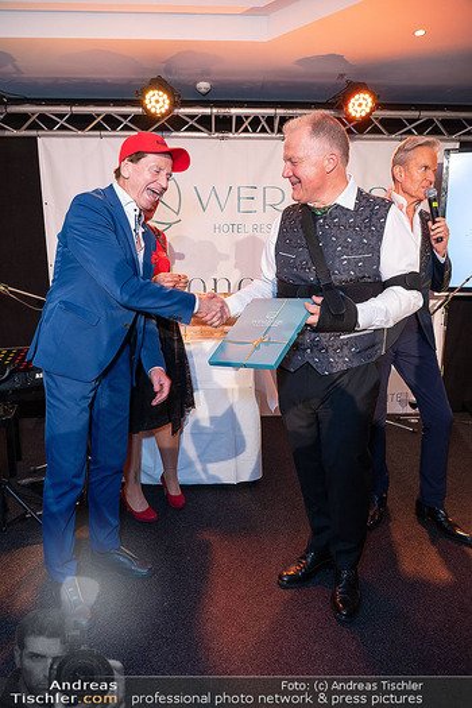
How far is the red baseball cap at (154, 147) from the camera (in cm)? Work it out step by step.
Edge pixels: (120, 148), (190, 156)
Real span ≈ 24.4 cm
Apparent span = √((190 − 120)² + (156 − 148)²) = 70 px
Focal length ≈ 470 px
Distance from the camera = focal length × real span / apparent span = 470 × 24.4 / 70 = 163.8 cm
